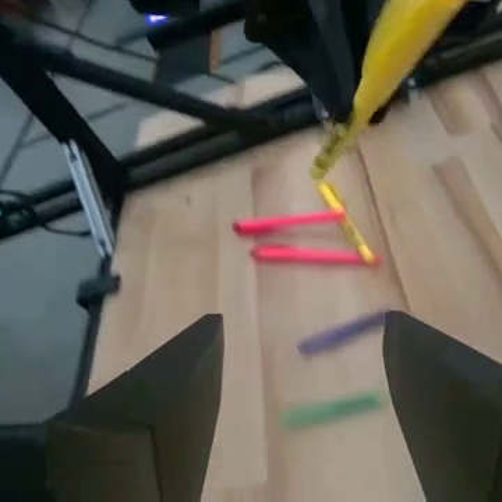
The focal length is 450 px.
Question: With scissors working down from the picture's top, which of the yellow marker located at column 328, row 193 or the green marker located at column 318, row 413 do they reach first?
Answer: the yellow marker

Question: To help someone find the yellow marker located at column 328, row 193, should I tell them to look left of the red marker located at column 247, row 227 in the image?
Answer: no

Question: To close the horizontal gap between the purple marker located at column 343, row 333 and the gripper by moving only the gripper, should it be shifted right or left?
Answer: right

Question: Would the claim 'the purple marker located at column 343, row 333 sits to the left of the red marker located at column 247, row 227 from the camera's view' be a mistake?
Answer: yes

